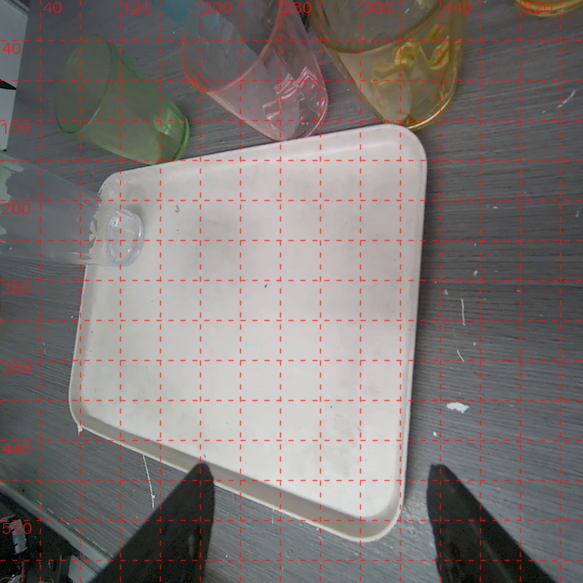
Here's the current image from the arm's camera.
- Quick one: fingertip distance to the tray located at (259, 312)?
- 7.8 in
